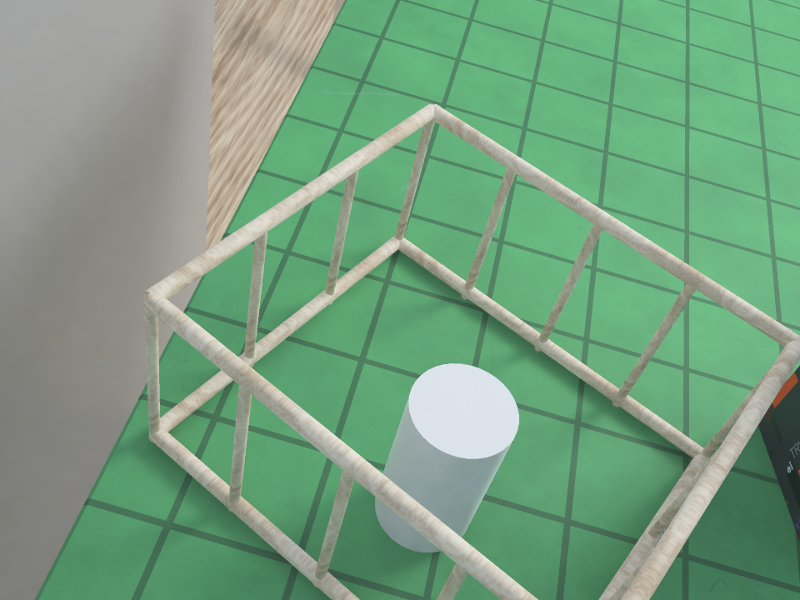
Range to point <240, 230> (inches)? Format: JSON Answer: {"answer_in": 13.6}
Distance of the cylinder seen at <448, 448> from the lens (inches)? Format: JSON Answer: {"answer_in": 12.7}
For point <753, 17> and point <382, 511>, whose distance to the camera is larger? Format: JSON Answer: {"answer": "point <753, 17>"}
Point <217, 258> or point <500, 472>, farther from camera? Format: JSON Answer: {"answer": "point <500, 472>"}
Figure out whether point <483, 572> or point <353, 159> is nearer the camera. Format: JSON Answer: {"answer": "point <483, 572>"}
